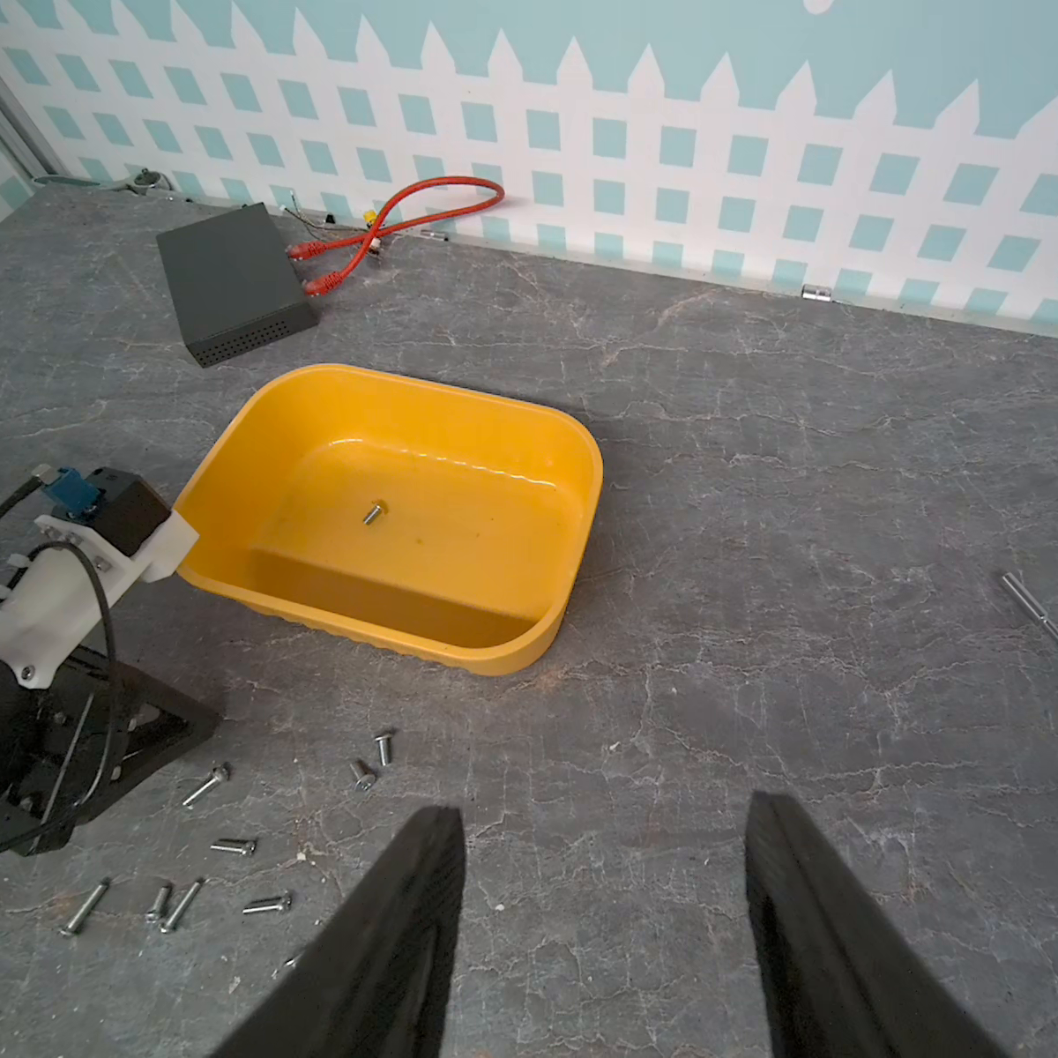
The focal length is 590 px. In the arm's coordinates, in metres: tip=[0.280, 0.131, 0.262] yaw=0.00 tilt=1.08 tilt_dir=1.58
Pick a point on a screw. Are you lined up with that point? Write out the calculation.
Screw: at (73, 927)
Going straight down, the gripper lands at: (607, 926)
Error right in the image ≈ -0.269 m
Error up in the image ≈ -0.005 m
Image right, in the arm's axes = (cos(yaw), sin(yaw)) = (cos(0.00), sin(0.00)) = (1.000, 0.000)
Image up, in the arm's axes = (-sin(yaw), cos(yaw)) = (0.000, 1.000)
Move = error right × image right + error up × image up = -0.269 × (1.000, 0.000) + (-0.005) × (0.000, 1.000) = (-0.269, -0.005) m
Goal = tip + move = (0.280, 0.131) + (-0.269, -0.005) = (0.011, 0.126) m
Distance to move = √((-0.269)² + (-0.005)²) = 0.269 m
Lined up (within 0.02 m)? 0.269 ≥ 0.02, so no
